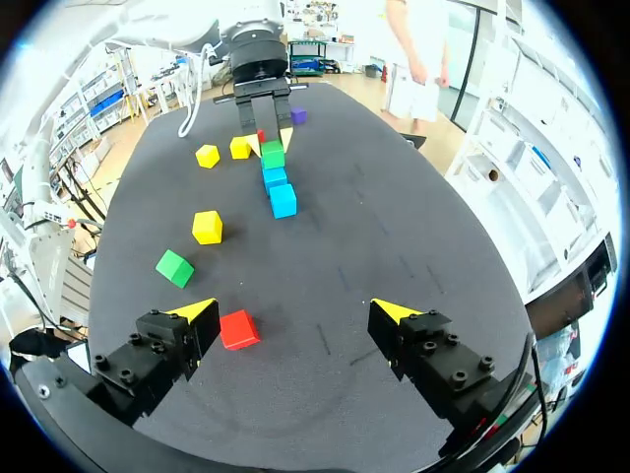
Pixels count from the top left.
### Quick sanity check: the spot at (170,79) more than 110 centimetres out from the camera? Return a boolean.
True

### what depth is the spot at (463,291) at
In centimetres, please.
21.1 centimetres.

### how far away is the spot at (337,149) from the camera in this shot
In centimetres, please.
37.3 centimetres.

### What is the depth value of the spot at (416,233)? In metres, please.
0.266 metres.

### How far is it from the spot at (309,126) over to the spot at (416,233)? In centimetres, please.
31.9 centimetres.

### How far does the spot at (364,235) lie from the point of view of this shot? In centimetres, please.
26.4 centimetres.

